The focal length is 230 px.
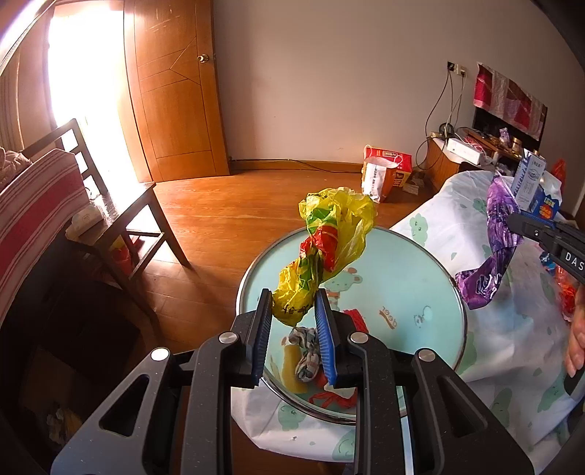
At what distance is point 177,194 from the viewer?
1.579 m

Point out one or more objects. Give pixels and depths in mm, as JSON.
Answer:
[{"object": "yellow bag", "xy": [330, 252], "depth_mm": 131}, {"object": "round basin", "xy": [420, 263], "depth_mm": 238}]

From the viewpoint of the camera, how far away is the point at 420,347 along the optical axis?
22.2cm

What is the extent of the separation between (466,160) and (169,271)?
183.5 cm

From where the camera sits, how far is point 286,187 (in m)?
1.559

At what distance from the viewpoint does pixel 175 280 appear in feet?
3.198

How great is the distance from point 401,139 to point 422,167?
298 mm

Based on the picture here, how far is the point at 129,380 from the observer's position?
47 millimetres

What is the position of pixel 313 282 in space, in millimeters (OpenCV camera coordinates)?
(12, 23, 123)

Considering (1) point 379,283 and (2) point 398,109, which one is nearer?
(1) point 379,283

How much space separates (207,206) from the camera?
1426 millimetres

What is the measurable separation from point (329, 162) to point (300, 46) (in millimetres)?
943

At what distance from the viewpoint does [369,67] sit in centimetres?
115.4

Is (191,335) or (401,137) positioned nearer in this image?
(191,335)

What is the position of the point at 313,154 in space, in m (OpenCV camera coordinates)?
(0.162, -0.678, 1.684)

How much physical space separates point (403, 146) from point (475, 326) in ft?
5.646

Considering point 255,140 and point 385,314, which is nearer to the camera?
point 385,314

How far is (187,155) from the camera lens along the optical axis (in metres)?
1.610
